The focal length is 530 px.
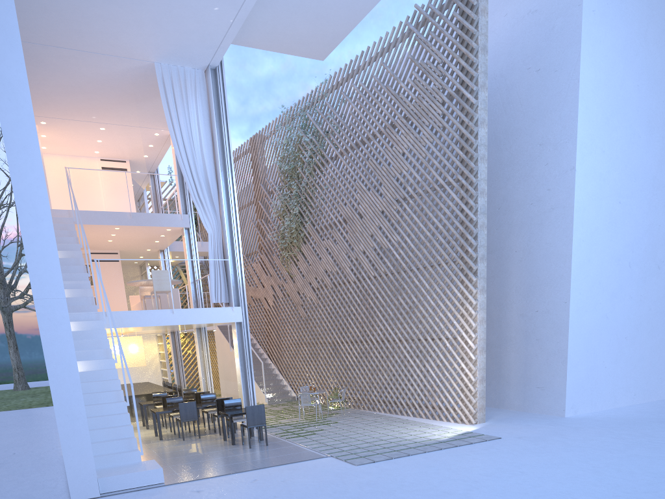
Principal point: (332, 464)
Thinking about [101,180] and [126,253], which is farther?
[126,253]

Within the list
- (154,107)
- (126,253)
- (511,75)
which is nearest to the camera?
(511,75)

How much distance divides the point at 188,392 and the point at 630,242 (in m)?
5.66

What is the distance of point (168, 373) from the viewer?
1048 cm

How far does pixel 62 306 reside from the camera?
3.54m

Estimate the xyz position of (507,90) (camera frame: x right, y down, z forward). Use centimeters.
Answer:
(191, -408, 583)

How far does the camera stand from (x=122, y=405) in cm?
465

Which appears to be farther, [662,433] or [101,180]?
[101,180]

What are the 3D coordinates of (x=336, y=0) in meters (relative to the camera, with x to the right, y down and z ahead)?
(0.04, -4.19, 4.83)

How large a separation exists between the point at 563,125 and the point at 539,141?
0.30 m

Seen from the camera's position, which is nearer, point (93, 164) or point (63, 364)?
point (63, 364)

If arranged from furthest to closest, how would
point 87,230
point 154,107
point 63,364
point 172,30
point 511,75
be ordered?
point 87,230 → point 154,107 → point 511,75 → point 172,30 → point 63,364

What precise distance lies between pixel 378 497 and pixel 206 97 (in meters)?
4.77

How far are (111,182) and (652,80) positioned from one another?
7.01 metres

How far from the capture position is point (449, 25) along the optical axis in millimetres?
5034

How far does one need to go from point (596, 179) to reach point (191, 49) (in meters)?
4.16

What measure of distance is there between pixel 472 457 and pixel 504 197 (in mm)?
3561

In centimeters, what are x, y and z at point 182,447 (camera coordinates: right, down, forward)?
(-154, -18, 549)

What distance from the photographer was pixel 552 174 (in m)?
5.50

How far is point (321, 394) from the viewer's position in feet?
26.6

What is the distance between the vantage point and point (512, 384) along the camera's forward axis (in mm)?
6464

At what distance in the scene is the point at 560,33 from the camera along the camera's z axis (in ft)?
17.0

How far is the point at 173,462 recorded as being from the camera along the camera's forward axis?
15.8 feet
